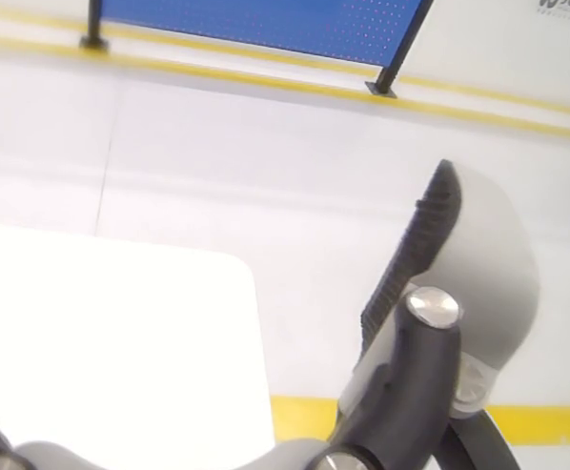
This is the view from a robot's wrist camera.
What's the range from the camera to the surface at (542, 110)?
About 2.73 m.
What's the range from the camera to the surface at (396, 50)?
About 2.28 m.
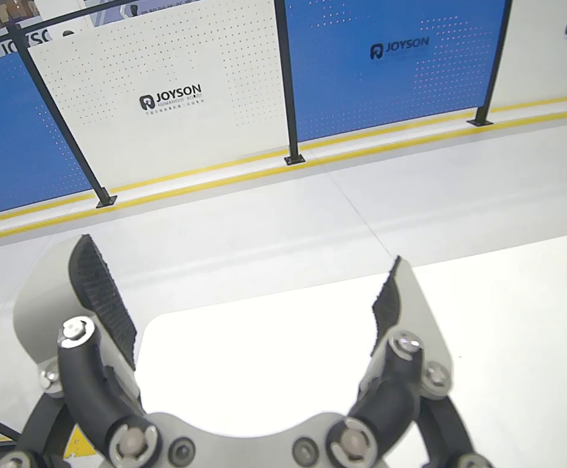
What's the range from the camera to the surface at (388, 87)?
About 2.05 m.
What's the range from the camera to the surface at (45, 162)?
About 1.86 m.
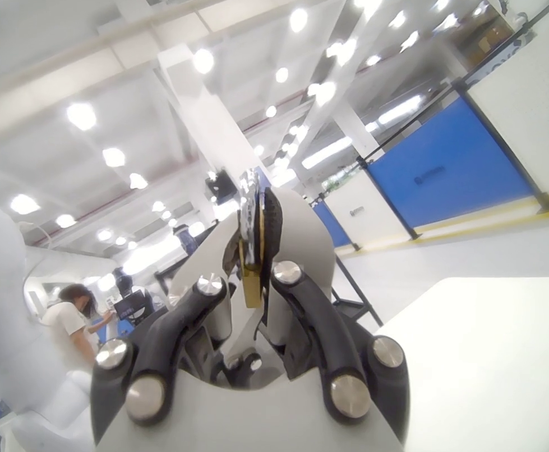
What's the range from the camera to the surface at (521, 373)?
About 0.35 m.
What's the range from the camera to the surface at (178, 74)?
About 2.44 m.
